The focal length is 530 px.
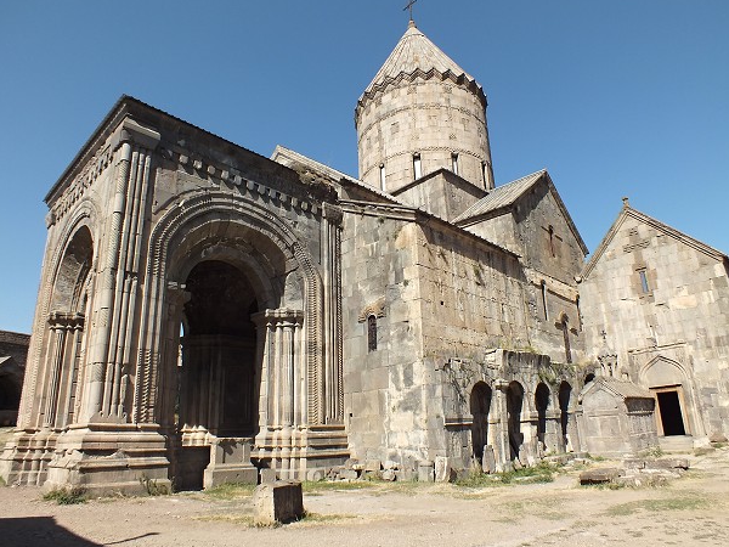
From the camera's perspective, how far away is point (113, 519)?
268 inches

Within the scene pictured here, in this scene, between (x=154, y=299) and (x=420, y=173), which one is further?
(x=420, y=173)

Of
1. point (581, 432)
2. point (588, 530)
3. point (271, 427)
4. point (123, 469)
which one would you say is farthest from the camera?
point (581, 432)

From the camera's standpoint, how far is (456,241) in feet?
45.2

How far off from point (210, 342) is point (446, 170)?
10339mm

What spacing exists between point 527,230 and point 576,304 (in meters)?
3.71

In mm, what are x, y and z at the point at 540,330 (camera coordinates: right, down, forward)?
(5486, 1762, 16429)

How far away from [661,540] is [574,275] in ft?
51.9

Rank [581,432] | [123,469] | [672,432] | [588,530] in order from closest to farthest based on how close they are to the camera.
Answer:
[588,530]
[123,469]
[581,432]
[672,432]

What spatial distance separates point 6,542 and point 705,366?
1753 centimetres

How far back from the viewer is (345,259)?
14.0 m

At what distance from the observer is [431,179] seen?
1974 centimetres

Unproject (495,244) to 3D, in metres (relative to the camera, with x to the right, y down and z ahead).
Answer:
(3.78, -0.83, 15.25)

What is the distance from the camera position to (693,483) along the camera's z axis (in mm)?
9048

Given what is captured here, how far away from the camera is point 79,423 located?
30.2 ft

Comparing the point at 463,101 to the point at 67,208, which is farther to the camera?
the point at 463,101

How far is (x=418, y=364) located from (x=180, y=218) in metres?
5.96

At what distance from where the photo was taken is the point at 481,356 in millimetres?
13182

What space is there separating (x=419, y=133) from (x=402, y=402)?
1287cm

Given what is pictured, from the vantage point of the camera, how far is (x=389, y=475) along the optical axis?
36.2 ft

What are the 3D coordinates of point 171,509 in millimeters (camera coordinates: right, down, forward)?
(-2772, 3401, 7566)

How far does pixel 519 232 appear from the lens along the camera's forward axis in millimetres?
17232

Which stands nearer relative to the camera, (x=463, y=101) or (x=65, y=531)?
(x=65, y=531)
